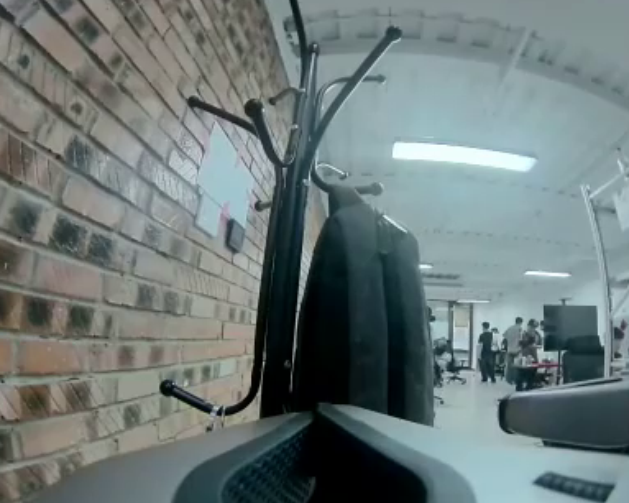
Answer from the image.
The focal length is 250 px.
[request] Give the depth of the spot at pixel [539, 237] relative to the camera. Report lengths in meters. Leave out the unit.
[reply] 3.111
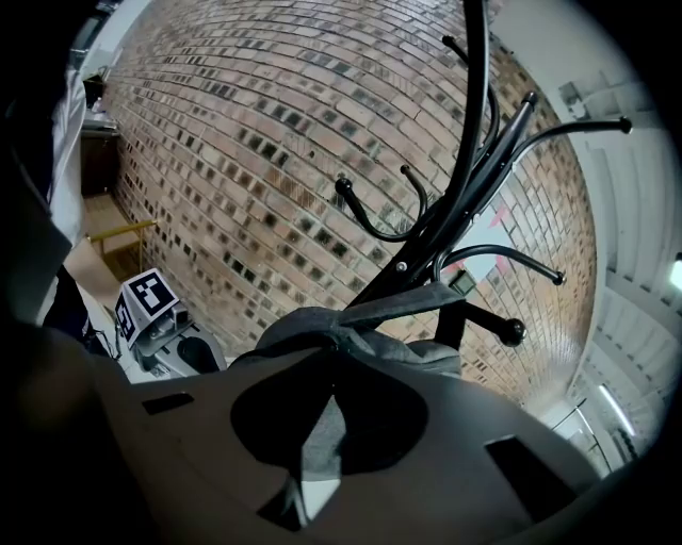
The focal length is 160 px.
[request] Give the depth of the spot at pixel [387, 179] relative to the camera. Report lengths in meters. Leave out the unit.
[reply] 0.419
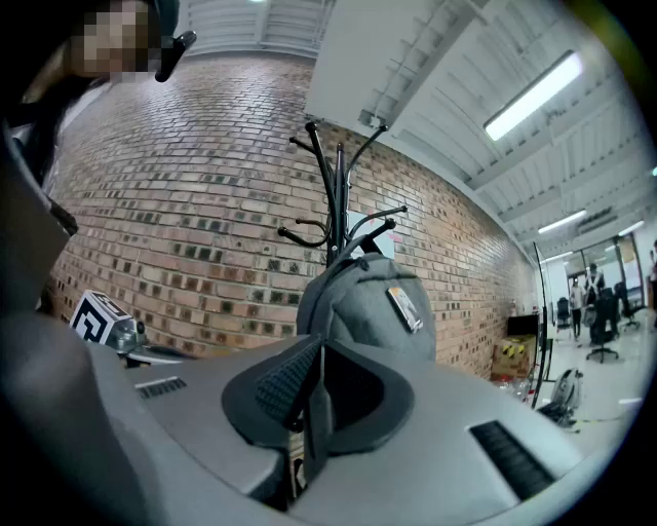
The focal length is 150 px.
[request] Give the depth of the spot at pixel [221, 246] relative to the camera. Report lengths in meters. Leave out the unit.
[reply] 0.539
